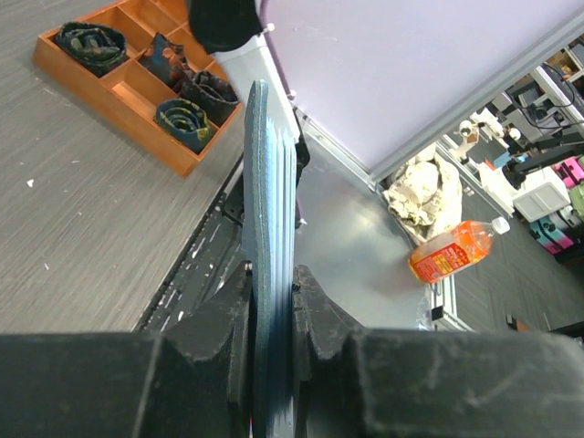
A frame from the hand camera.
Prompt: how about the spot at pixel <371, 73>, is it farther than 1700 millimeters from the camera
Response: No.

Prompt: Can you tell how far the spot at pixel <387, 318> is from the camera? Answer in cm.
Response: Approx. 73.1 centimeters.

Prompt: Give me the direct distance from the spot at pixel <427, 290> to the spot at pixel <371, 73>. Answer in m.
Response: Approx. 0.475 meters.

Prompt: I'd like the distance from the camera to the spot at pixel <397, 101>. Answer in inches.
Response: Approx. 33.1 inches.

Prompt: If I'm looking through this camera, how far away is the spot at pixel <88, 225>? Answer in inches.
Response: Approx. 18.2 inches.

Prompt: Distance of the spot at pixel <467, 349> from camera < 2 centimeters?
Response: No.

